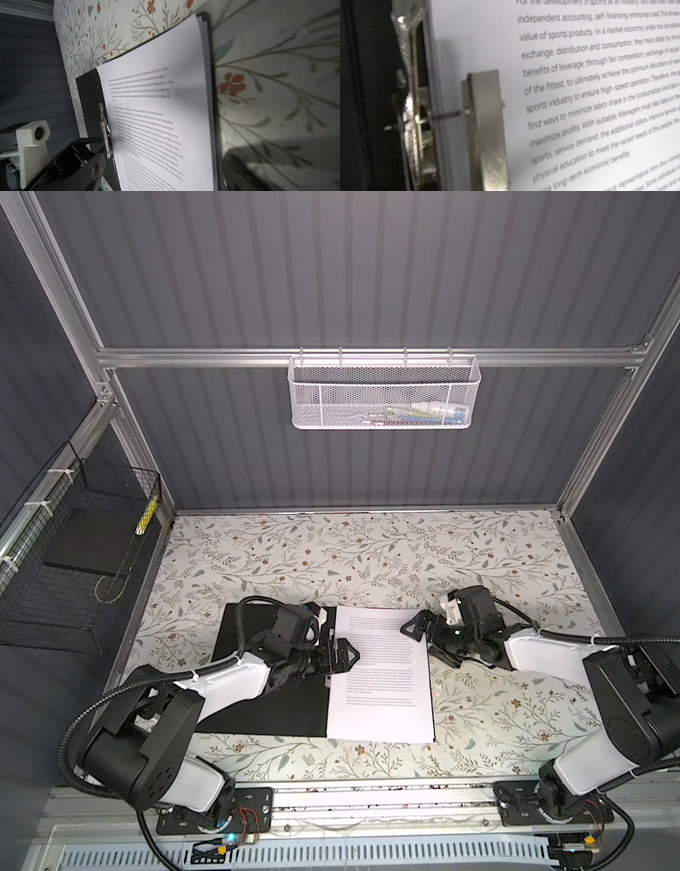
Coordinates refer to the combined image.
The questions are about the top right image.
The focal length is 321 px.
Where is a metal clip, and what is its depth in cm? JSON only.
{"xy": [487, 181], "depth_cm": 9.7}
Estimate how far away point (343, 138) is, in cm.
8.9
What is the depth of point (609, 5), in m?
0.151
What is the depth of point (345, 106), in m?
0.089
